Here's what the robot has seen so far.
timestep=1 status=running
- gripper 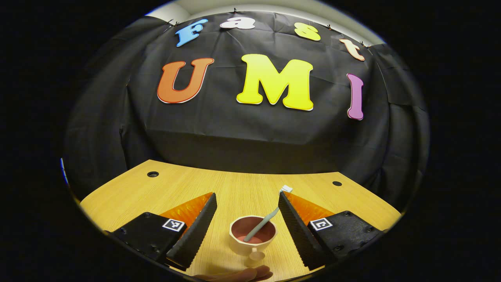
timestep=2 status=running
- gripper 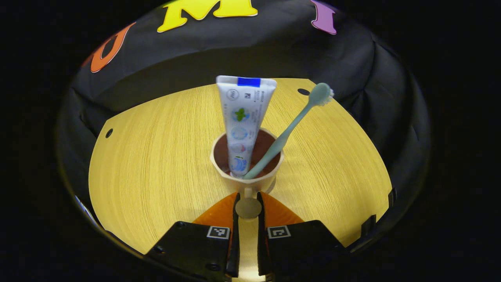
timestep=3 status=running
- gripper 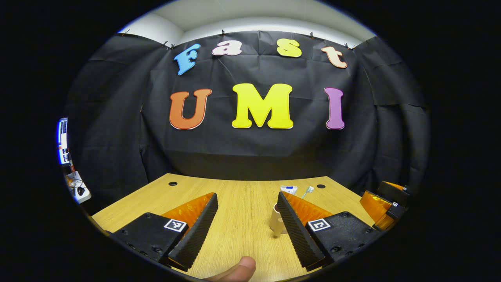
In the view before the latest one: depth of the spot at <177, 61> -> 27.6 centimetres
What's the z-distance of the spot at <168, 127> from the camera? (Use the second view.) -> 28.5 centimetres
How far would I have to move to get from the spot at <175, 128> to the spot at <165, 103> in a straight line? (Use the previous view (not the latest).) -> 17.4 centimetres
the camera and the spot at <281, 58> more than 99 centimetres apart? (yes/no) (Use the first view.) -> No
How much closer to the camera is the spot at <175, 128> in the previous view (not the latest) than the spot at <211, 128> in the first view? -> 20.3 centimetres
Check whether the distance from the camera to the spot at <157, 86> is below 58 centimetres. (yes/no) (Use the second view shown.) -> Yes
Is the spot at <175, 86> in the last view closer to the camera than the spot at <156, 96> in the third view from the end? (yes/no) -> No
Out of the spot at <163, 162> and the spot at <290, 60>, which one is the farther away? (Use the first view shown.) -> The spot at <163, 162>
